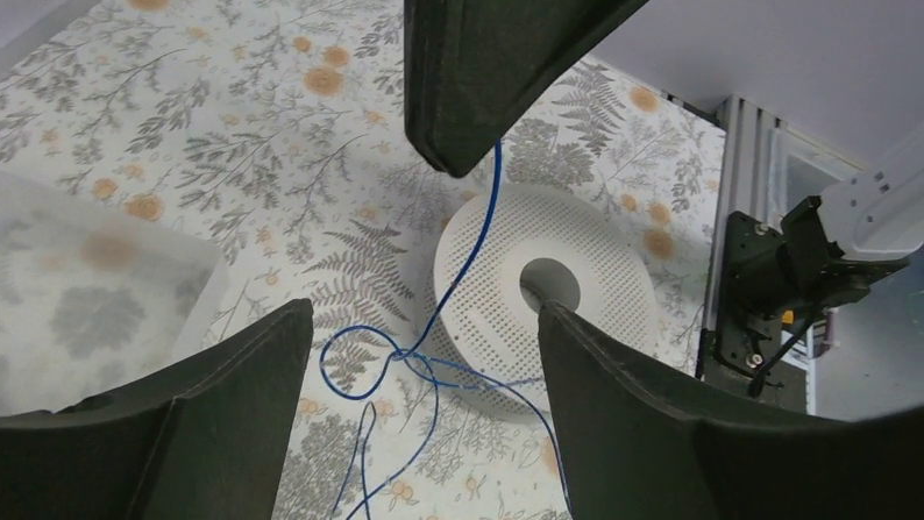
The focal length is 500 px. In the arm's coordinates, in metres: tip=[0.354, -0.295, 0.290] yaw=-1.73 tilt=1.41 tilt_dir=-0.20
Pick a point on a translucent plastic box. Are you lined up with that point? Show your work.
Translucent plastic box: pixel (83, 290)
Spot straight below the gripper: (344, 447)
Gap right in the image ≈ -0.211 m
Gap up in the image ≈ 0.104 m
Image right, in the arm's axes = (cos(yaw), sin(yaw)) = (cos(-1.73), sin(-1.73)) = (-0.159, -0.987)
Image up, in the arm's axes = (-sin(yaw), cos(yaw)) = (0.987, -0.159)
Move = gap right × image right + gap up × image up = -0.211 × (-0.159, -0.987) + 0.104 × (0.987, -0.159) = (0.136, 0.192) m
New position = tip + move = (0.354, -0.295) + (0.136, 0.192) = (0.490, -0.103) m
Distance to move = √(0.136² + 0.192²) = 0.235 m
Lined up (within 0.02 m)? 0.235 ≥ 0.02, so no
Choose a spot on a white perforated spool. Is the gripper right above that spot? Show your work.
White perforated spool: pixel (548, 226)
Spot straight below the gripper: (344, 447)
Gap right in the image ≈ 0.156 m
Gap up in the image ≈ 0.179 m
Image right, in the arm's axes = (cos(yaw), sin(yaw)) = (cos(-1.73), sin(-1.73)) = (-0.159, -0.987)
Image up, in the arm's axes = (-sin(yaw), cos(yaw)) = (0.987, -0.159)
Move = gap right × image right + gap up × image up = 0.156 × (-0.159, -0.987) + 0.179 × (0.987, -0.159) = (0.152, -0.182) m
New position = tip + move = (0.354, -0.295) + (0.152, -0.182) = (0.506, -0.477) m
Distance to move = √(0.152² + (-0.182)²) = 0.237 m
Lined up (within 0.02 m)? 0.237 ≥ 0.02, so no
